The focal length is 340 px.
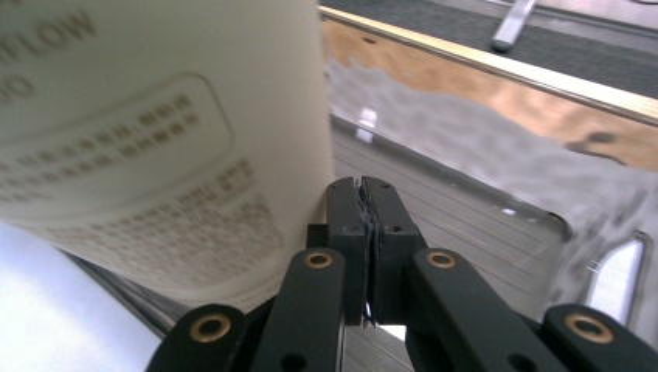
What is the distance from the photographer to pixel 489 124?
0.165m

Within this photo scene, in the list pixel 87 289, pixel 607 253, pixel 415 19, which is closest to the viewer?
pixel 607 253

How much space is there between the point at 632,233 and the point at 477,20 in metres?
1.387

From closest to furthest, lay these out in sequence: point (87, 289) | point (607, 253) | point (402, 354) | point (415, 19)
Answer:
point (607, 253)
point (402, 354)
point (87, 289)
point (415, 19)

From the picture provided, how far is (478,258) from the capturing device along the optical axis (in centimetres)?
17.8

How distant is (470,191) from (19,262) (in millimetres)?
268

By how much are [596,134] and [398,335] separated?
0.409ft

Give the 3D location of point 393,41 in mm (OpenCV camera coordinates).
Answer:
(31, -69, 158)

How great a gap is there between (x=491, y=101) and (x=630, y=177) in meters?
0.065

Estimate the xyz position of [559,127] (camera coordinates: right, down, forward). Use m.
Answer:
(0.102, -0.026, 0.147)

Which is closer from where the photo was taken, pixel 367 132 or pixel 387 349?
pixel 387 349

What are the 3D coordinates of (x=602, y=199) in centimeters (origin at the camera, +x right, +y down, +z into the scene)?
(12.7, 0.6, 15.4)

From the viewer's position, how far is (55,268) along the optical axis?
0.192m

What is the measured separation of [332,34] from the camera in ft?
0.580

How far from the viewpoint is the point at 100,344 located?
169 mm

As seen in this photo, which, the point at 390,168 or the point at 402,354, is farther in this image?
the point at 390,168

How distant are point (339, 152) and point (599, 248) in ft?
0.462

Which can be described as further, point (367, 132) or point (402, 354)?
point (367, 132)

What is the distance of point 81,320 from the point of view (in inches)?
6.95

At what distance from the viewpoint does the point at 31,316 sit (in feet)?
0.590

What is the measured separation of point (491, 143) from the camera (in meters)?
0.173

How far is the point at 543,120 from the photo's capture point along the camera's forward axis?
0.148 metres

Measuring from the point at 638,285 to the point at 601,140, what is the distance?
0.209 ft
